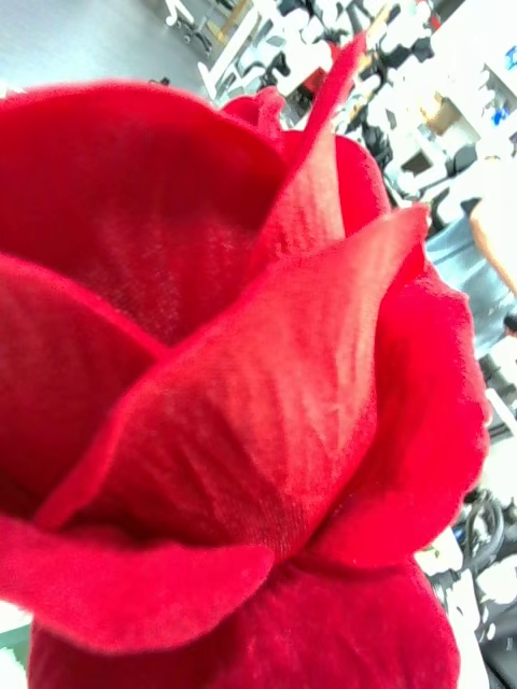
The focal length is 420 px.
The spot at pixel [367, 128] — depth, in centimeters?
179.4 centimeters
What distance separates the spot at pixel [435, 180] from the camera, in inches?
80.2 inches
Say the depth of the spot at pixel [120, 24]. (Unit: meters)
3.146 meters
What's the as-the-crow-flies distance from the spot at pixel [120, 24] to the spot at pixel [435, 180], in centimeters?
273.1 centimeters
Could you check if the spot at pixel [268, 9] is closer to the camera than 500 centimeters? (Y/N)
Y
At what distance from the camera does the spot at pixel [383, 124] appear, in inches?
69.7 inches
